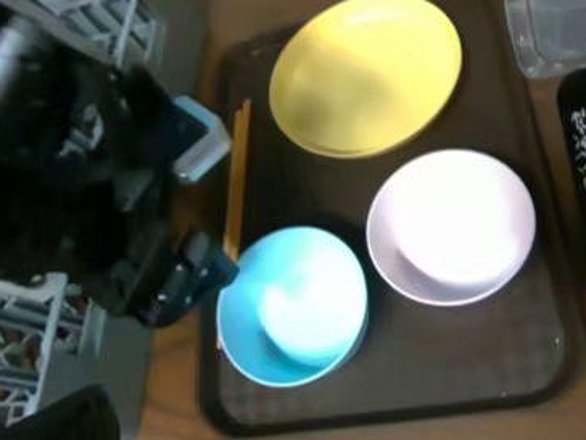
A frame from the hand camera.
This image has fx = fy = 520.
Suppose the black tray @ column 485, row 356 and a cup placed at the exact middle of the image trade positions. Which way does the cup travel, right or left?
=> right
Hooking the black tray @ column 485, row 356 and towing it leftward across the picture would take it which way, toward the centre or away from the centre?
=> toward the centre
